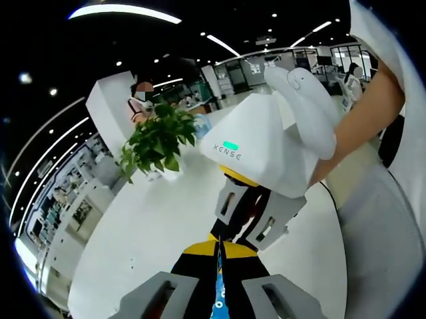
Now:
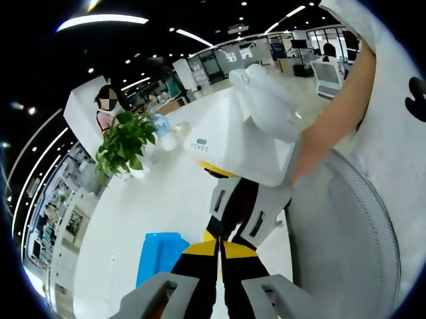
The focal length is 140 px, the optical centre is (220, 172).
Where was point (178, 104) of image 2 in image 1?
[205, 110]
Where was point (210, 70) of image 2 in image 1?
[235, 80]
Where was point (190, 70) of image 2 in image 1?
[216, 77]
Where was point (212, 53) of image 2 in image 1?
[238, 63]
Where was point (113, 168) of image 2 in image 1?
[144, 164]
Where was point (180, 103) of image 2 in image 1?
[207, 109]
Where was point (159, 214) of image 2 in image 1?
[199, 222]
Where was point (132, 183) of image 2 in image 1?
[160, 183]
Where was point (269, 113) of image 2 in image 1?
moved
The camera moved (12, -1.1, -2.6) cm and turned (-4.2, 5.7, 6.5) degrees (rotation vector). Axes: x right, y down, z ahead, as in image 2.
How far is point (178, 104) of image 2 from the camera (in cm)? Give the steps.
Match in image 1: (205, 110)
Lens distortion: too large to triangulate
Depth by eye ≈ 261.6 cm
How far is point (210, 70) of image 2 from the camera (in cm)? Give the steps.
Match in image 1: (235, 80)
Lens distortion: too large to triangulate
Depth by eye ≈ 462.5 cm
